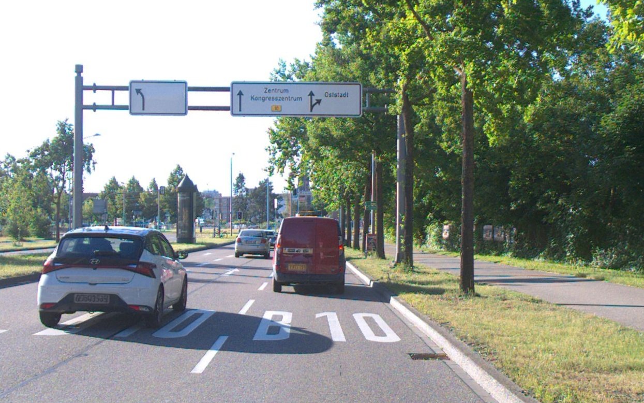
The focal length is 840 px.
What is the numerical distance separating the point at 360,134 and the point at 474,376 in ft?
84.0

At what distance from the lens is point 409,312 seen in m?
15.1

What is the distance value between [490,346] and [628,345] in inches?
68.3

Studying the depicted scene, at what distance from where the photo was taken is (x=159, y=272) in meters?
12.2

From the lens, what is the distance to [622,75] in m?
32.8

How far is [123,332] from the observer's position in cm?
1147

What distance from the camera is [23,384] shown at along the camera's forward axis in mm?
7815

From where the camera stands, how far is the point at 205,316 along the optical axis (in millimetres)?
13836

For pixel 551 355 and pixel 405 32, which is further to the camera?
pixel 405 32

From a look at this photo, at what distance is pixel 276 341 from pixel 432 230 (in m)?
45.5

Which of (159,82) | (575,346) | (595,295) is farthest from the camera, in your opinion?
(159,82)

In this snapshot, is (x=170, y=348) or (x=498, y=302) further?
(x=498, y=302)

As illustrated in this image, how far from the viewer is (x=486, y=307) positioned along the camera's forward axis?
14.4 metres

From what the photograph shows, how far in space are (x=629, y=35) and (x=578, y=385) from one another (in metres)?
2.91

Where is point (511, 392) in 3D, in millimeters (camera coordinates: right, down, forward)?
(1731, 1655, 7549)

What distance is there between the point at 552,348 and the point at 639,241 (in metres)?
25.4

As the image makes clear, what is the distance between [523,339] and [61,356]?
5513 mm

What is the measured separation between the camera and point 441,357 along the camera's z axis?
9.93m

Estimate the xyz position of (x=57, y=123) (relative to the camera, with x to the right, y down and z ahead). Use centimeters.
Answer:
(-2409, -682, 7668)

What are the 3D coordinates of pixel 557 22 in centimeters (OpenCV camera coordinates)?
(397, -287, 1411)

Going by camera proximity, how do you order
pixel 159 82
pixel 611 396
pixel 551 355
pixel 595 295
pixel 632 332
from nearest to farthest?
pixel 611 396 → pixel 551 355 → pixel 632 332 → pixel 595 295 → pixel 159 82

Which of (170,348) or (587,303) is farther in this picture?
(587,303)

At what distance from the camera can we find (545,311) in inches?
544
